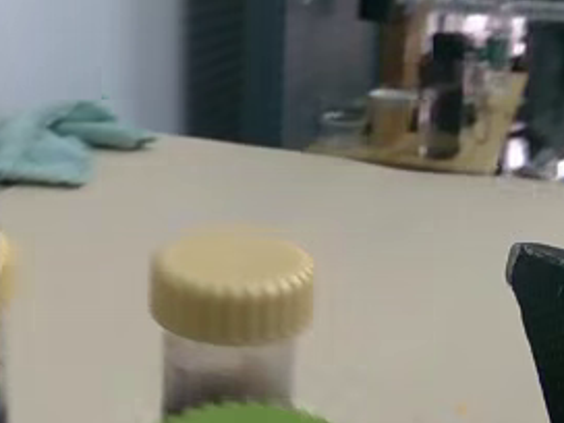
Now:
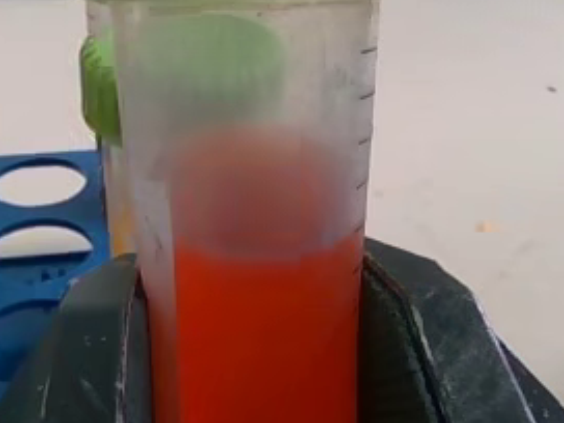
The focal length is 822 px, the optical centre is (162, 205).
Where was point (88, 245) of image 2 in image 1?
hidden
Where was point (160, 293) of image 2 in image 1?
moved
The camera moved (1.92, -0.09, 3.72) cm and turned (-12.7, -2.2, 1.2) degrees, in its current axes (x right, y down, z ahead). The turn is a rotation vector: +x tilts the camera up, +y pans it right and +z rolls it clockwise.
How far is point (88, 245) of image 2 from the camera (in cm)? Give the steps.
In image 1: hidden, so can't triangulate
Depth ≈ 21.3 cm
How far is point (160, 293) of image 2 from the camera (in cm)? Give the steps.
In image 1: it moved, so can't triangulate
Depth ≈ 8.2 cm
